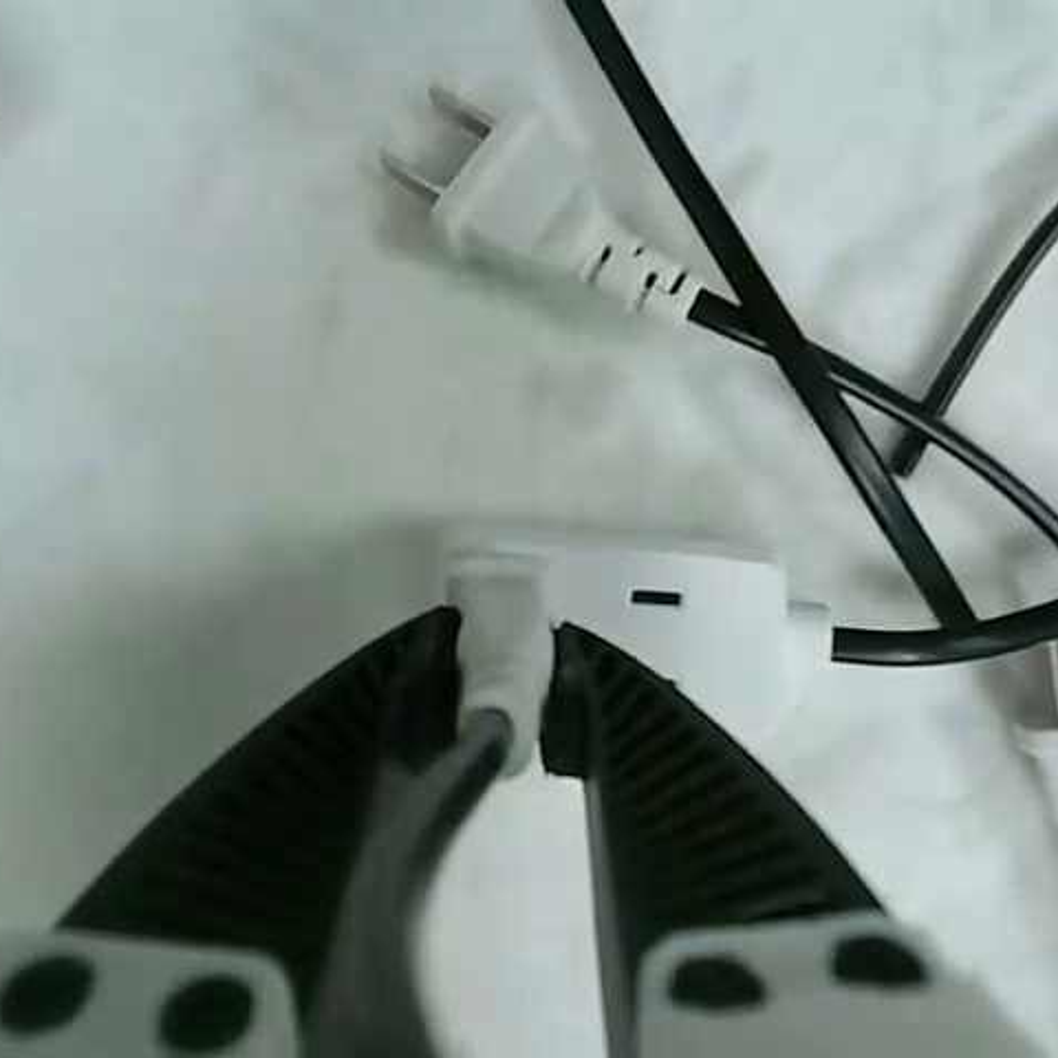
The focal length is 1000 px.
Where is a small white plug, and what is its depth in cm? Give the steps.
Pixel: (519, 210)
Endpoints: (492, 266), (585, 178)
Size in pixels = √((585 - 492)² + (266 - 178)²) = 128 px
Physical size ≈ 1.9 cm
Distance = focal length × physical size / size in pixels = 1000 × 1.9 / 128 = 14.8 cm
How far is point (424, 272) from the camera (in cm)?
15.7
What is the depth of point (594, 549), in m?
0.146
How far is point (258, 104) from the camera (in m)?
0.158
